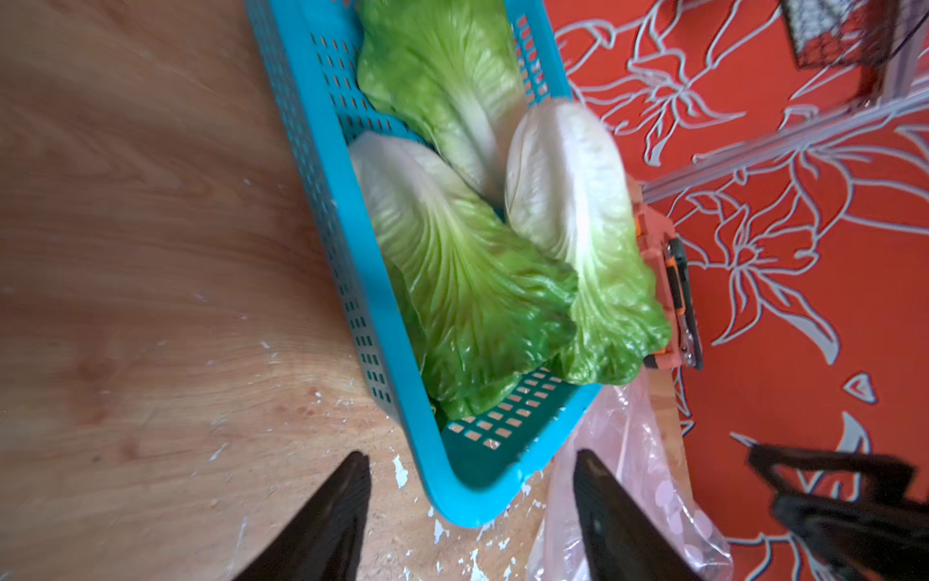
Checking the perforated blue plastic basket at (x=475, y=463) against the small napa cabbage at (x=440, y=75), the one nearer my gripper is the perforated blue plastic basket.
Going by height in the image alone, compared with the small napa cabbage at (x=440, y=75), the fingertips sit lower.
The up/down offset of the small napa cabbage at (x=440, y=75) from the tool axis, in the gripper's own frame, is 10.7 cm up.
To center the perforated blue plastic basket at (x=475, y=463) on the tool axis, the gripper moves 0.3 cm to the right and 5.9 cm down.
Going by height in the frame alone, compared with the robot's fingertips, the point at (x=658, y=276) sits higher.
